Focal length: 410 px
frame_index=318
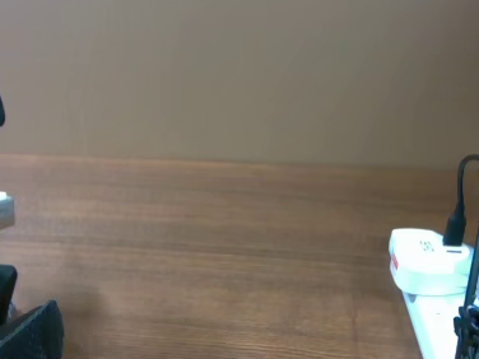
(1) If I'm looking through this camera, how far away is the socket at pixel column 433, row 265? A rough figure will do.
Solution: Maybe 33cm.
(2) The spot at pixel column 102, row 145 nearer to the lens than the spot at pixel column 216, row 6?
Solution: No
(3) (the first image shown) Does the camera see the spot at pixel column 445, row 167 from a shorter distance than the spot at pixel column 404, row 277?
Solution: No
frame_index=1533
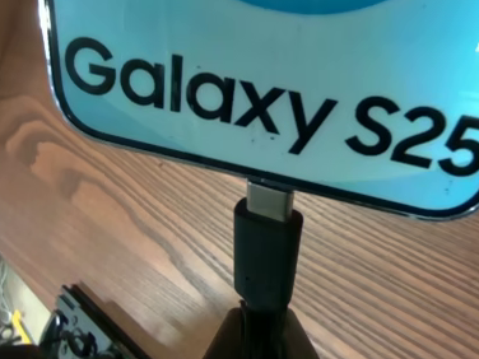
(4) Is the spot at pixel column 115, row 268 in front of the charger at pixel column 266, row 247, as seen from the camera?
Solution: No
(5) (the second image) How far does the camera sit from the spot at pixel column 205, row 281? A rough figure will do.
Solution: Maybe 41cm.
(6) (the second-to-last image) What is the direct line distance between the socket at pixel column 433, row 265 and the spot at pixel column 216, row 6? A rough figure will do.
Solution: The distance is about 43cm.
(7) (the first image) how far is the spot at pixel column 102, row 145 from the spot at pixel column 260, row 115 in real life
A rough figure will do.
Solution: Roughly 26cm.
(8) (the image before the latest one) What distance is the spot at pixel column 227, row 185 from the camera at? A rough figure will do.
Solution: The spot at pixel column 227, row 185 sits about 58cm away.
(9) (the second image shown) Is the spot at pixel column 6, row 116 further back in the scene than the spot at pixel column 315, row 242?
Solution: Yes
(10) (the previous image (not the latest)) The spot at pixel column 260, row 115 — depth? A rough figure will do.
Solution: 62cm, roughly.
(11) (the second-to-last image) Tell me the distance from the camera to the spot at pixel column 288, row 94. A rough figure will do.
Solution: Maybe 60cm.
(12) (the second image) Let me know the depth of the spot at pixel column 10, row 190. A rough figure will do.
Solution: That's 67cm.
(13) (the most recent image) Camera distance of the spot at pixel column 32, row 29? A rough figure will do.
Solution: Depth: 69cm.
